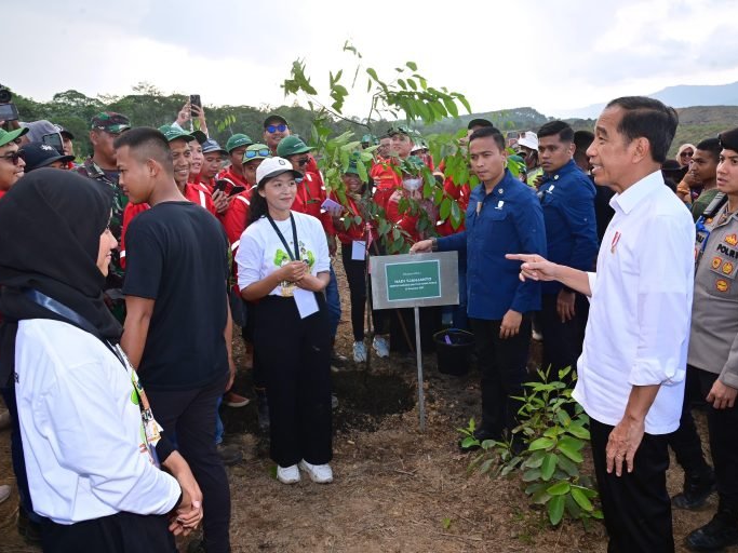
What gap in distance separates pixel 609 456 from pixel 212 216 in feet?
6.88

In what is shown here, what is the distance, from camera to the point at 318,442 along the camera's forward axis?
3600mm

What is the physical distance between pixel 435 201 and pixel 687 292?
101 inches

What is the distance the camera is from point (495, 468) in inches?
144

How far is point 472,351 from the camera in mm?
5689

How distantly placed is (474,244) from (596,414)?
1842 millimetres

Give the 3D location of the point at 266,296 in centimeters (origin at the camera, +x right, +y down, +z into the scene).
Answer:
(-67, 13, 338)

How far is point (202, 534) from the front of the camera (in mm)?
3106

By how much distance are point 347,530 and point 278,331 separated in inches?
51.2

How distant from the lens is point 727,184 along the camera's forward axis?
2.86 metres

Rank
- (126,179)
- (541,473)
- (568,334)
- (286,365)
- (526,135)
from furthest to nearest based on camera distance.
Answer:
(526,135) > (568,334) > (286,365) > (541,473) > (126,179)

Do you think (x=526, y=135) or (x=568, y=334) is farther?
(x=526, y=135)

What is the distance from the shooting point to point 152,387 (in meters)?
2.44

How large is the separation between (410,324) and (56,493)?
459 centimetres

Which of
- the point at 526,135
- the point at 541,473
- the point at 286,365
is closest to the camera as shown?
the point at 541,473

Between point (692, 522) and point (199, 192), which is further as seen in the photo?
point (199, 192)

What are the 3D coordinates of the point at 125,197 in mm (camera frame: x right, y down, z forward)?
(-1748, -571, 3707)

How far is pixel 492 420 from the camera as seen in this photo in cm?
395

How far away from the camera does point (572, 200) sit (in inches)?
158

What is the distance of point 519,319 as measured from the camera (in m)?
3.49

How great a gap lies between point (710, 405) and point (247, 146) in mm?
4481

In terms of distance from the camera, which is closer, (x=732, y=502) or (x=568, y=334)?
(x=732, y=502)

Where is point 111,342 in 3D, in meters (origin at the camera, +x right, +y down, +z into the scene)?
(-0.77, 0.20, 1.54)
